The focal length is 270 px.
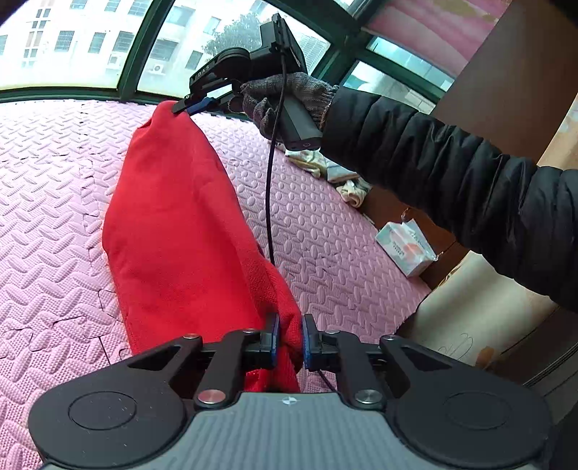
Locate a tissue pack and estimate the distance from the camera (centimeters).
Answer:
(404,250), 54.2 centimeters

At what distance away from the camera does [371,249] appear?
22.01 inches

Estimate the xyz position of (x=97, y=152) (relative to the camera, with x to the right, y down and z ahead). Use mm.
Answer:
(-315, -167, 331)

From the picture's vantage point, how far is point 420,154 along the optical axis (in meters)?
0.25

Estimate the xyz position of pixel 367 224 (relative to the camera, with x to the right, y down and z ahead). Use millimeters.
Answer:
(192, -74, 650)

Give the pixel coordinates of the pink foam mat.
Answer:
(54,202)

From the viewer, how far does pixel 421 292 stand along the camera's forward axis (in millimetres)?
537

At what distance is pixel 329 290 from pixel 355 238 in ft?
0.68

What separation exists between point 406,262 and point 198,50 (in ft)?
2.54

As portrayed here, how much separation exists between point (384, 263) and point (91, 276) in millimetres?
515

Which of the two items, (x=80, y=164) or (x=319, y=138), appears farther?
(x=80, y=164)

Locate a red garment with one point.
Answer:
(173, 224)

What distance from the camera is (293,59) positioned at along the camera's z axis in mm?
245

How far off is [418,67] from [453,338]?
2.698ft

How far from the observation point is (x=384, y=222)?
0.66m

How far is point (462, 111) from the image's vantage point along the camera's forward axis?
0.47 metres

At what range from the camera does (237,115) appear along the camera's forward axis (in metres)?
0.80

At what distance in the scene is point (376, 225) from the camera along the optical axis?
67.1 centimetres

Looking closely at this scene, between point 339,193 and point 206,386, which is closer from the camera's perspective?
point 206,386
